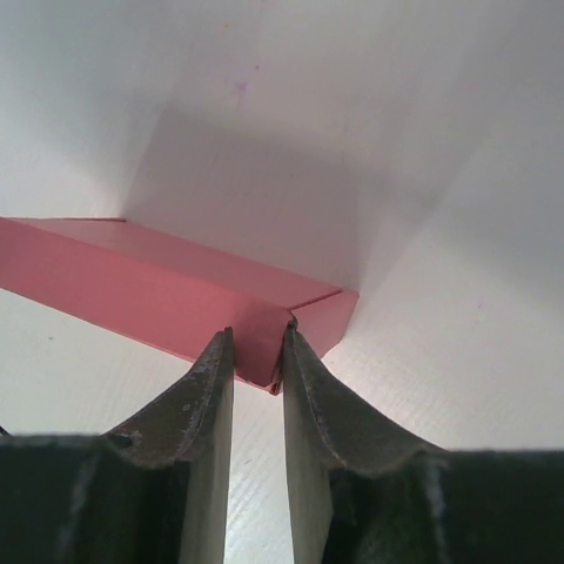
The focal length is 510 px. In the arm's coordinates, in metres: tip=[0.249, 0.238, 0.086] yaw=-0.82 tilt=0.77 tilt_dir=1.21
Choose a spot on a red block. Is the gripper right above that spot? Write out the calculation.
Red block: at (145, 282)
Spot straight below the gripper: (260, 339)
Gap right in the image ≈ -0.041 m
Gap up in the image ≈ 0.013 m
Image right, in the arm's axes = (cos(yaw), sin(yaw)) = (cos(-0.82), sin(-0.82)) = (0.682, -0.731)
Image up, in the arm's axes = (-sin(yaw), cos(yaw)) = (0.731, 0.682)
Move = gap right × image right + gap up × image up = -0.041 × (0.682, -0.731) + 0.013 × (0.731, 0.682) = (-0.018, 0.039) m
Goal = tip + move = (0.249, 0.238) + (-0.018, 0.039) = (0.231, 0.277) m
Distance to move = √((-0.018)² + 0.039²) = 0.043 m
Lined up (within 0.02 m)? 0.043 ≥ 0.02, so no
